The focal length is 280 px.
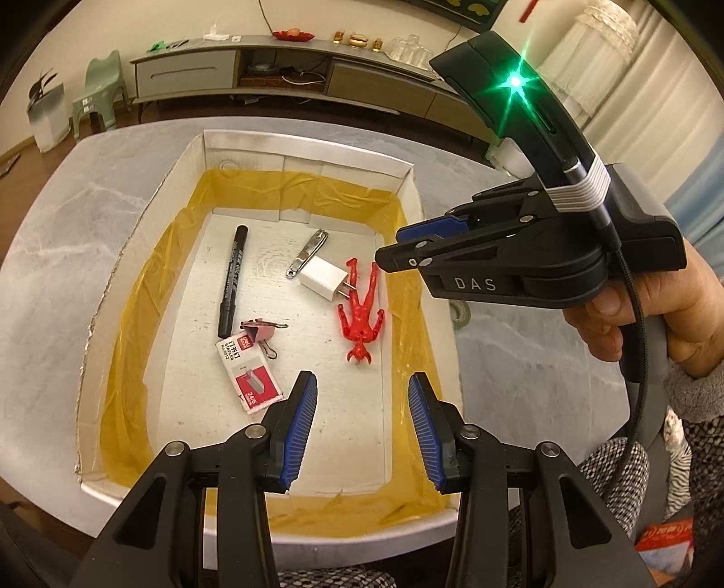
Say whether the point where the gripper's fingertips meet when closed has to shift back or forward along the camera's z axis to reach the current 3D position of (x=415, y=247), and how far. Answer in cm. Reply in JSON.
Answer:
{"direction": "forward", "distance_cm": 2.4}

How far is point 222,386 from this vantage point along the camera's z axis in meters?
0.23

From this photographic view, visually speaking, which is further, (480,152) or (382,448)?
(480,152)

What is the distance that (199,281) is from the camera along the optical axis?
0.858 feet

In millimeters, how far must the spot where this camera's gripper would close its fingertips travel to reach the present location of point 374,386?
145

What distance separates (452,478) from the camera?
2.56 inches

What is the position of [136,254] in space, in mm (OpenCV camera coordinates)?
(-158, -36, 145)

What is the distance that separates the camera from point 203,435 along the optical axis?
0.651 ft

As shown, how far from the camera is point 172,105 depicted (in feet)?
3.56

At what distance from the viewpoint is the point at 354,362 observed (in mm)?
273

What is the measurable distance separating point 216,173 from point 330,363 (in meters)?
0.24

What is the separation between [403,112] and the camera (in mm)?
1279

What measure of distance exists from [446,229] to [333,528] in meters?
0.20

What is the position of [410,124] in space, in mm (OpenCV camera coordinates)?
(304, -1161, 1479)

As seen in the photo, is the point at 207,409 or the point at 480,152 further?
the point at 480,152

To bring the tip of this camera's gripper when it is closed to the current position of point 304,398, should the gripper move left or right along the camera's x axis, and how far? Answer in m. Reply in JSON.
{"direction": "left", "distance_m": 0.022}

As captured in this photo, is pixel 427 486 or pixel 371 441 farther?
pixel 371 441

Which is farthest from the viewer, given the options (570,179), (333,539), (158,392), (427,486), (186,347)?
(186,347)

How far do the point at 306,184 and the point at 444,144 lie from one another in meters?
1.65

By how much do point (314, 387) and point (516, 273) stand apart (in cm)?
9.5

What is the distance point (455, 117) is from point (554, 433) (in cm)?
164.9

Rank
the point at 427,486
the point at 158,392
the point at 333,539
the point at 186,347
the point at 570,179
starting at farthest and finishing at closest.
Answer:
the point at 186,347, the point at 158,392, the point at 427,486, the point at 333,539, the point at 570,179

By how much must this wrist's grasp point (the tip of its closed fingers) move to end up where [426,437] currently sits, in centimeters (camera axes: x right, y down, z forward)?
(2.2, 1.1, -4.3)

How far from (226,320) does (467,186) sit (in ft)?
1.67

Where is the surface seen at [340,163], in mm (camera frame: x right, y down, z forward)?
(-22, -143, 251)

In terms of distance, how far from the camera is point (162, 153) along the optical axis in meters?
0.33

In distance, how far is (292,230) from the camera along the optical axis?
325 mm
